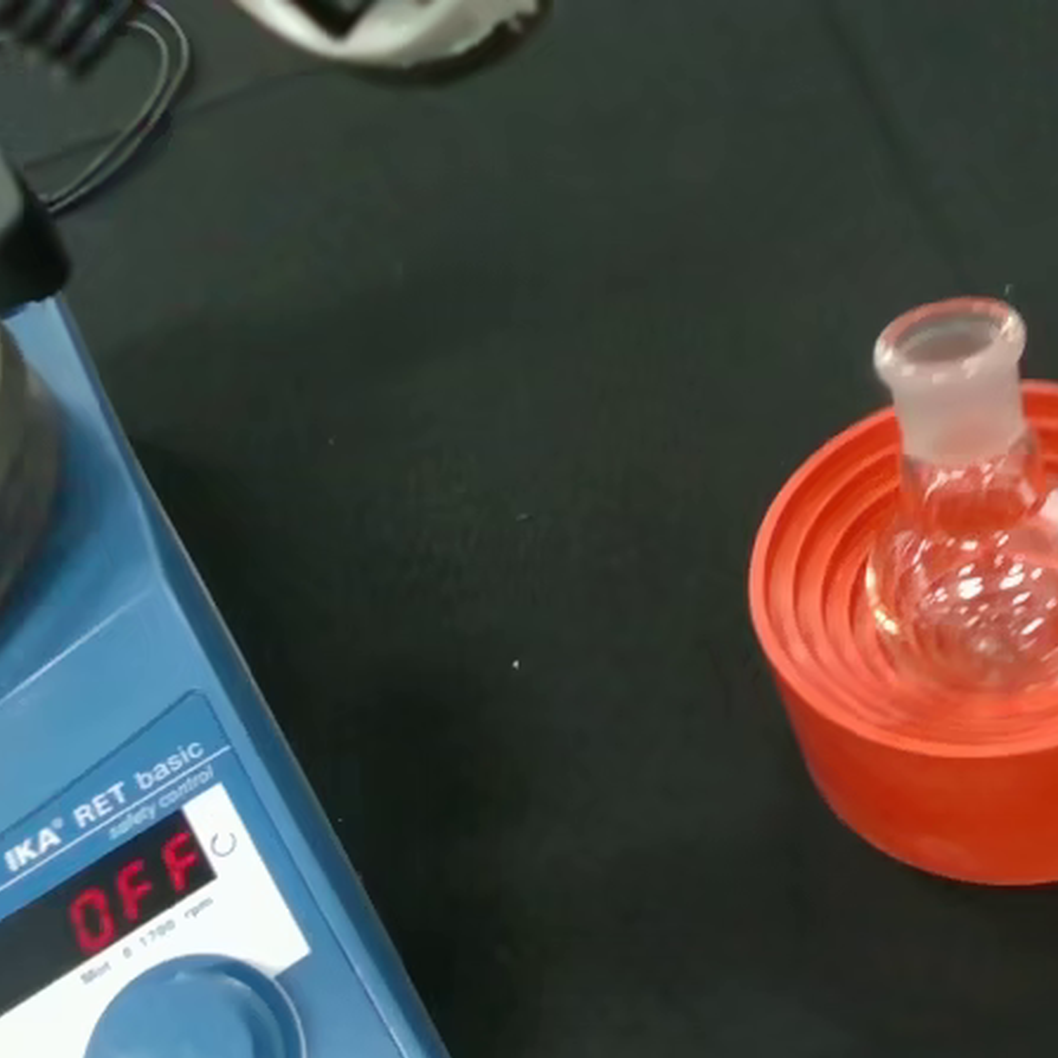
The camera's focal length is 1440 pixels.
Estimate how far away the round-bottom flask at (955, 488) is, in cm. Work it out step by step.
True size ~ 7.6 cm
Edges: (896, 321), (1026, 689)
Size in pixels = sqrt((1026 - 896)**2 + (689 - 321)**2) = 390 px
Distance from the camera = focal length * true size / size in pixels = 1440 * 7.6 / 390 = 28.1 cm
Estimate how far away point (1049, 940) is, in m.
0.28
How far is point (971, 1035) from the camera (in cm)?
27.7
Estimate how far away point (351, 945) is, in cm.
27.3
